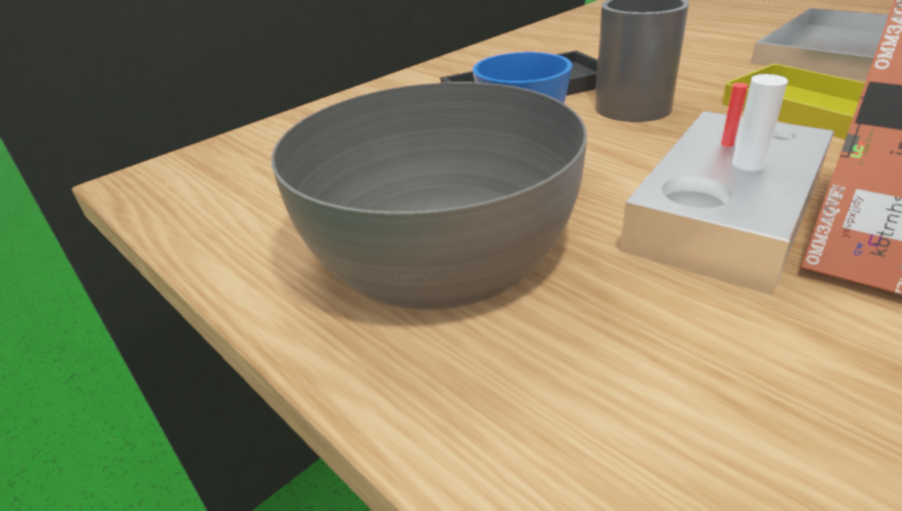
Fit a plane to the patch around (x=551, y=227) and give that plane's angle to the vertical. Around 11 deg
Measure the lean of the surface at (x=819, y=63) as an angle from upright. Around 0 deg
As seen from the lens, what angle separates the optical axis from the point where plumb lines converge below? Around 55 deg
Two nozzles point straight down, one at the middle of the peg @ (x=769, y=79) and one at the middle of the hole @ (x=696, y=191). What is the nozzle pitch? Around 5.2 cm
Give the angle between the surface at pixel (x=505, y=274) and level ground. Around 67 deg
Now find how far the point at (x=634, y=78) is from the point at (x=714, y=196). Around 18.1 cm
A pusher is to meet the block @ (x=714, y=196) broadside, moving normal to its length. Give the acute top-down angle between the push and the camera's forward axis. Around 55 deg
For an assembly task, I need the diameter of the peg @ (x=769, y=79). Around 1.8 cm
